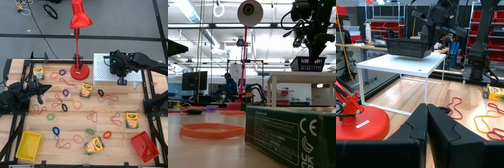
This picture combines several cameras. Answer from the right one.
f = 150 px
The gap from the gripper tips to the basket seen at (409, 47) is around 403 millimeters.
